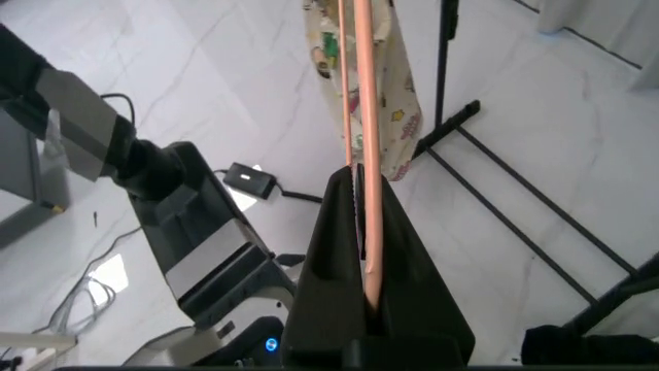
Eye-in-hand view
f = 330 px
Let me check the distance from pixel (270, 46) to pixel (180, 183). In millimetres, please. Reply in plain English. The distance from pixel (270, 46) to pixel (180, 183) is 1324mm.
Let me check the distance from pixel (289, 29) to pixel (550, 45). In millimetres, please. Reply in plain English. The distance from pixel (289, 29) to pixel (550, 45) is 1172mm.
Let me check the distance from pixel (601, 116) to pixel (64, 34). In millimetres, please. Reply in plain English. The distance from pixel (601, 116) to pixel (64, 34) is 3013mm.
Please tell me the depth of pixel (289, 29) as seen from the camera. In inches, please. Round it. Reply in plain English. Pixel (289, 29) has a depth from the camera of 67in.
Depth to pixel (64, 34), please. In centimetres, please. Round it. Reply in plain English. From the lens, pixel (64, 34) is about 221cm away.
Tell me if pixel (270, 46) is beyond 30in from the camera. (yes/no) Yes
